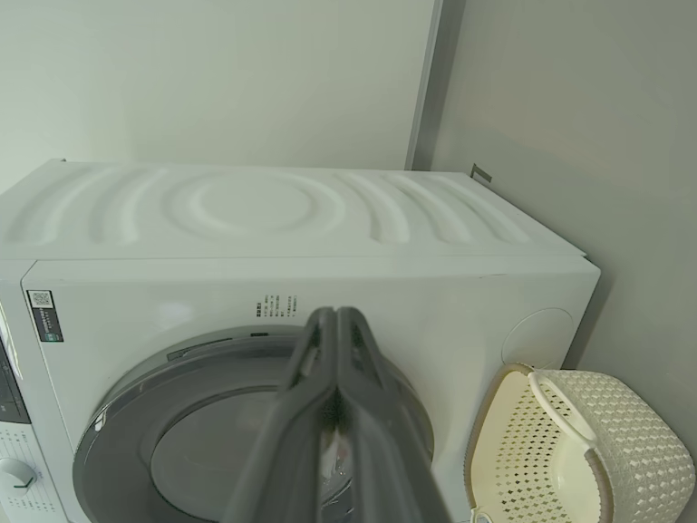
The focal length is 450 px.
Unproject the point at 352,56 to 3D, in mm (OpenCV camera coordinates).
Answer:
(6, -414, 968)

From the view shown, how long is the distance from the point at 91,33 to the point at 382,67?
0.561 m

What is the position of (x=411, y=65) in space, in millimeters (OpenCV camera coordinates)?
(130, -408, 1003)

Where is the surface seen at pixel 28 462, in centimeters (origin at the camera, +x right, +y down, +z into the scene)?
(-39.9, 24.8, 50.3)

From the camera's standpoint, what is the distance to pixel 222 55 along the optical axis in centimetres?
90.8

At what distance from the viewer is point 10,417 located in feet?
1.558

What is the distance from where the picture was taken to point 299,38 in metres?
0.932

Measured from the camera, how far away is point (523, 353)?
22.29 inches

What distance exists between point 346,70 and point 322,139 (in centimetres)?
14.3

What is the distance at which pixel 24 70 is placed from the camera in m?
0.827

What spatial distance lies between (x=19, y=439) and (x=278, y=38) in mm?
819

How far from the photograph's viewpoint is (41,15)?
0.807 m

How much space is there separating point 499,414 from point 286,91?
745 millimetres

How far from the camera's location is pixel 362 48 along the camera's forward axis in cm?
96.8

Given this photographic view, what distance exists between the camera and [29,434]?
487mm

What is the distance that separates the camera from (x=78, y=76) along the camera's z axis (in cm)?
85.4
